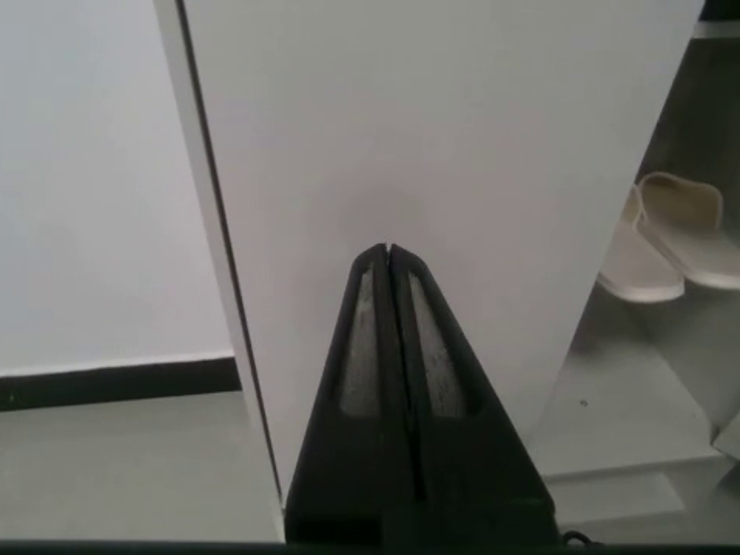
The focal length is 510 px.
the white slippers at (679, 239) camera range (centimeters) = 46.8
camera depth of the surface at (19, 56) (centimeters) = 45.3
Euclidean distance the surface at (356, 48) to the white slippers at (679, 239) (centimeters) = 37.6
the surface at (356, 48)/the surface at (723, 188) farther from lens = surface at (723, 188)
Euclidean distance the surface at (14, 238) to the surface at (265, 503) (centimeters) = 43.7
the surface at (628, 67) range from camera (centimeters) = 25.8
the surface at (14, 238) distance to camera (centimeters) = 56.2
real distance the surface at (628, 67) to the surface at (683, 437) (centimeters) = 47.1
